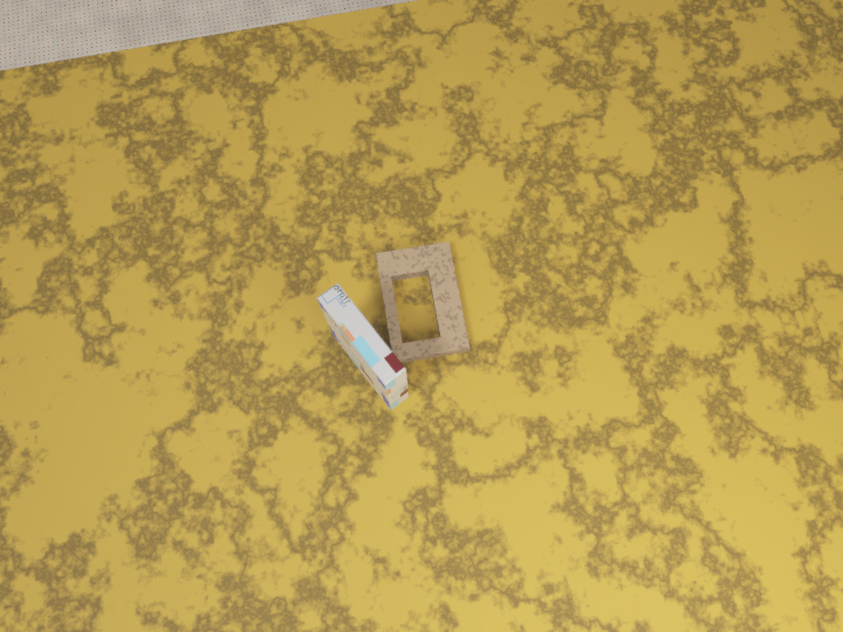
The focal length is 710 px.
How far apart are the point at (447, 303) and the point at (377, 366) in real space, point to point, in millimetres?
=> 134
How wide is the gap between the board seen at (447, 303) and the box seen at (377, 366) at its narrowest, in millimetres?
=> 7
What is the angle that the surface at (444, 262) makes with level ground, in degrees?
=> 0
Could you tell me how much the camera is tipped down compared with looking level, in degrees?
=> 73
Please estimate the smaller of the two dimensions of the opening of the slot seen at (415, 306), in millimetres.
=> 33
